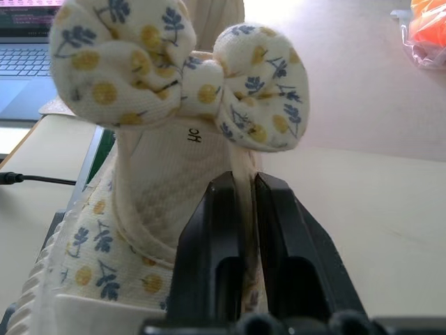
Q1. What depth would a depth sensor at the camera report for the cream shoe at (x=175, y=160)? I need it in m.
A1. 0.115 meters

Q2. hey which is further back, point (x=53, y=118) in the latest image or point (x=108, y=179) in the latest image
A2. point (x=53, y=118) in the latest image

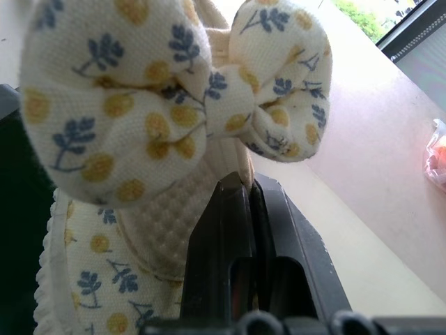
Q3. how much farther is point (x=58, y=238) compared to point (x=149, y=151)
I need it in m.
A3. 0.036 meters

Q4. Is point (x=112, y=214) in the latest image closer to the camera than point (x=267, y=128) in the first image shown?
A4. no

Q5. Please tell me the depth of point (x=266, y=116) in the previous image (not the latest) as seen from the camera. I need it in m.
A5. 0.072 meters

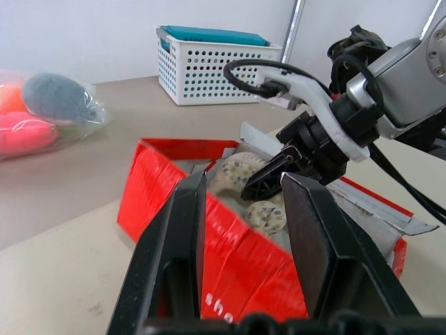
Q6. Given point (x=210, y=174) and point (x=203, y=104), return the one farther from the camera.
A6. point (x=203, y=104)

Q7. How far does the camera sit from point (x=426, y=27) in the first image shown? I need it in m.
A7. 0.314 meters

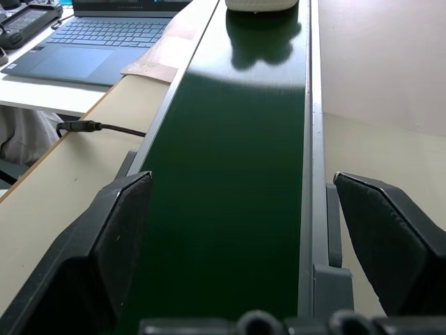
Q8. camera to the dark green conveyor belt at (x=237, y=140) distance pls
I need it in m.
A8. 0.154 meters

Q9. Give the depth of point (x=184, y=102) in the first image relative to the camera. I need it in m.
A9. 0.068 meters

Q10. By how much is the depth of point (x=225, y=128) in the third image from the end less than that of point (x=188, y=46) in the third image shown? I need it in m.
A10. 0.480 meters

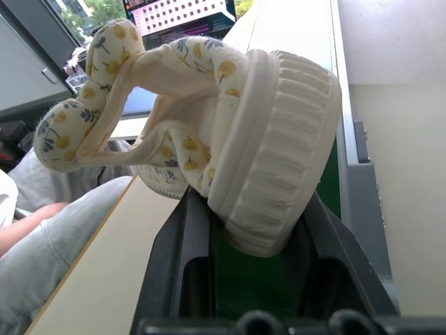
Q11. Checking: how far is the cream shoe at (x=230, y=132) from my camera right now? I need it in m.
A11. 0.063 meters

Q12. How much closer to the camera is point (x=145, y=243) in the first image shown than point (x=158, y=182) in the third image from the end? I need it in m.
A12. 0.137 meters

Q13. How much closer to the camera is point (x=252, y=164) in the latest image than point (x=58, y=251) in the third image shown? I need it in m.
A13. 0.193 meters

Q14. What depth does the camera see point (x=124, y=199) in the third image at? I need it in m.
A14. 0.265 meters

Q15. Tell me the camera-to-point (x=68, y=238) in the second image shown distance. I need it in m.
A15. 0.092 meters

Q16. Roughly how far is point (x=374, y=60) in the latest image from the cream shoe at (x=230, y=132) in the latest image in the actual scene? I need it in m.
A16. 0.296 meters

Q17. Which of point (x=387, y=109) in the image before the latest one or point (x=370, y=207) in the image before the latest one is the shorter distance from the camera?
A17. point (x=370, y=207) in the image before the latest one

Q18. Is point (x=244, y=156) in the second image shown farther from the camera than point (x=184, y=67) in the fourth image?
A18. no

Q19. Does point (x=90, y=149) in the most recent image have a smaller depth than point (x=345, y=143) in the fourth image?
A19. yes

